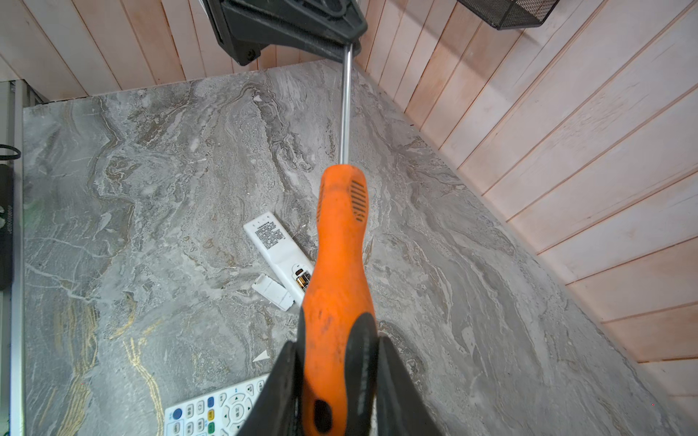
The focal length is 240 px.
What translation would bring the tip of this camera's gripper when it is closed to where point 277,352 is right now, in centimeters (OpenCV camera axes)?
(-6.9, 11.3, 21.4)

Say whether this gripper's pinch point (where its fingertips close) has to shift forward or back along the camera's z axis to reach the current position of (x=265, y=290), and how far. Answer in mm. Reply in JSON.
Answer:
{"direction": "forward", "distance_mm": 248}

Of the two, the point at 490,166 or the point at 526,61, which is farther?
the point at 490,166

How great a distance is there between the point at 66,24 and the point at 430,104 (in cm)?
73.8

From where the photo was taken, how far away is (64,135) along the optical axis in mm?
419

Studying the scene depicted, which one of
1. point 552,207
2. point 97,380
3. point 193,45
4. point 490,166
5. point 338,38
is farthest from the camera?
point 193,45

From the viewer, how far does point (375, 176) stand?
48.9cm

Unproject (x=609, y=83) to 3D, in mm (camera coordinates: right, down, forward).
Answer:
(388, -172, 341)

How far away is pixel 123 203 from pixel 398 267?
43.9cm

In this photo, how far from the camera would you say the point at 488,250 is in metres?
0.442

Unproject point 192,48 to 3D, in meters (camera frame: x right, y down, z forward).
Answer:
(-0.325, -0.363, 0.568)

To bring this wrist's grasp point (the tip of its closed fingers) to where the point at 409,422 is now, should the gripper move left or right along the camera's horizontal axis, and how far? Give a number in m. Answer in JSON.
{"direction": "right", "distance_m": 0.020}

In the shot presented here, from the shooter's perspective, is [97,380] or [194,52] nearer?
[97,380]

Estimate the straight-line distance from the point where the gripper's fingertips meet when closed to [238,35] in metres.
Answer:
0.170

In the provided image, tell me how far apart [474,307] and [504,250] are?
0.452 feet

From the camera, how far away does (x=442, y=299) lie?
38.1cm

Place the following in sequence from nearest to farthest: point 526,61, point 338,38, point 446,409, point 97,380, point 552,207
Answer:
1. point 338,38
2. point 97,380
3. point 446,409
4. point 526,61
5. point 552,207

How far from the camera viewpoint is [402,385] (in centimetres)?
6.8

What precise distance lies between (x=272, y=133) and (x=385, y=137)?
25.0 centimetres

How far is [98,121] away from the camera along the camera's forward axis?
1.464 ft

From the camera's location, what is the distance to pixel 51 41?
450 millimetres

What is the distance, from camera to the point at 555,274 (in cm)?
46.7

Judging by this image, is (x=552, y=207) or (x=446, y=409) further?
(x=552, y=207)

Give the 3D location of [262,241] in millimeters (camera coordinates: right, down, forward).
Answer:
(-104, 37, 360)

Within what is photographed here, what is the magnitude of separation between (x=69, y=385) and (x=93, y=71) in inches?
22.06

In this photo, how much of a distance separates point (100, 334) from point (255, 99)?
1.543ft

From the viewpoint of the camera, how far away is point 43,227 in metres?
0.338
